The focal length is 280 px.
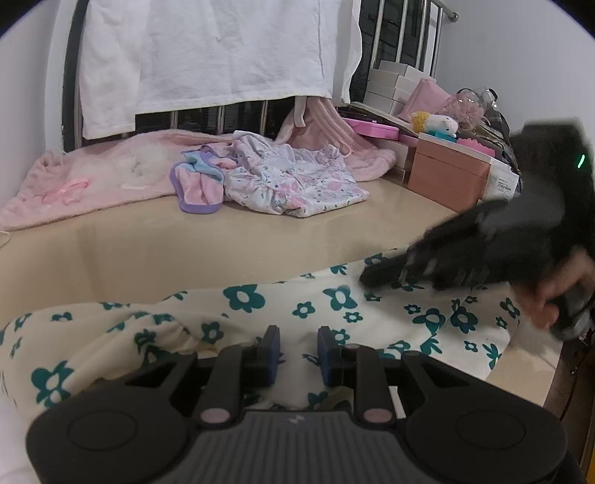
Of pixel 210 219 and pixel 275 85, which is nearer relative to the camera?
pixel 210 219

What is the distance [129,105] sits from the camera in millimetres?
442

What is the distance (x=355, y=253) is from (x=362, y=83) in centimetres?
78.9

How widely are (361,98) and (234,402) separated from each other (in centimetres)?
97.6

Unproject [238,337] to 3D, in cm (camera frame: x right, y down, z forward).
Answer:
(-3.1, 3.6, 14.1)

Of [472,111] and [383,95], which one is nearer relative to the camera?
[472,111]

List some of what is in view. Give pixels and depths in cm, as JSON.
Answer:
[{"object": "beige table", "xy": [186, 246], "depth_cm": 26.2}, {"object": "white towel", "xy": [223, 56], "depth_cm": 50.5}, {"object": "pink blanket", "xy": [93, 175], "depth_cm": 35.9}]

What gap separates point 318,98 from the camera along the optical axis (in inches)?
24.88

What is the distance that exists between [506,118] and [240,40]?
1.041 m

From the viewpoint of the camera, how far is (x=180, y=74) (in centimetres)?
47.8

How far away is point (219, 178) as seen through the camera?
37.8 cm

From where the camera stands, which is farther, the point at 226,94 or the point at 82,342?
the point at 226,94

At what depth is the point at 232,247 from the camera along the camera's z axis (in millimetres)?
271

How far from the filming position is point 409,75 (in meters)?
0.648

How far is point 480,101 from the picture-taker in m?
0.503

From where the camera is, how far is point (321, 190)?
0.405 meters

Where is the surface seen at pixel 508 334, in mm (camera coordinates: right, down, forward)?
(177, 55, 177)

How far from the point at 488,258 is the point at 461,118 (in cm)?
62.3
